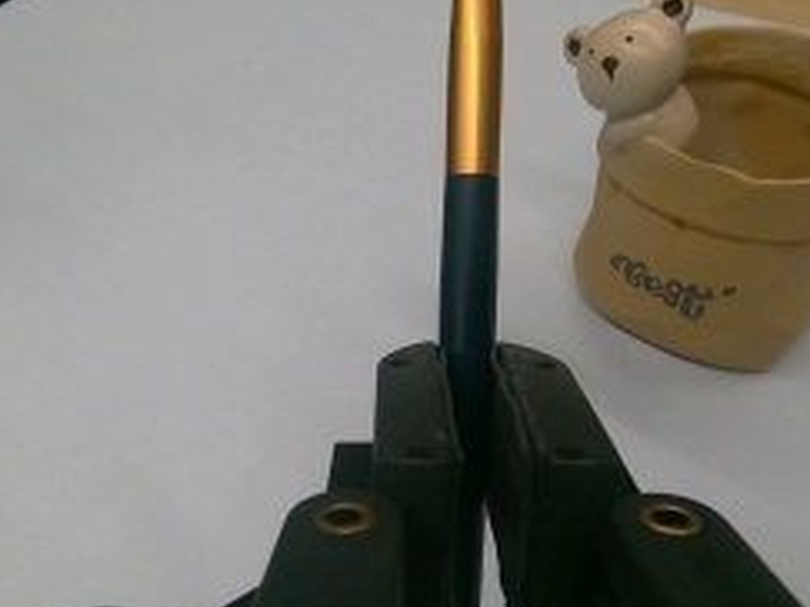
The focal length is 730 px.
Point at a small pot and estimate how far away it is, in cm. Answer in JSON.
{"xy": [748, 225], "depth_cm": 18.4}
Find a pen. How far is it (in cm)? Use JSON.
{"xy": [471, 191], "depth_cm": 8.6}
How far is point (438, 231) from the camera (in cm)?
29.8
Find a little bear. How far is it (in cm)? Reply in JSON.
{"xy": [628, 68], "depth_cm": 17.9}
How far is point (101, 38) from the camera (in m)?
0.445
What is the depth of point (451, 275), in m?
0.088
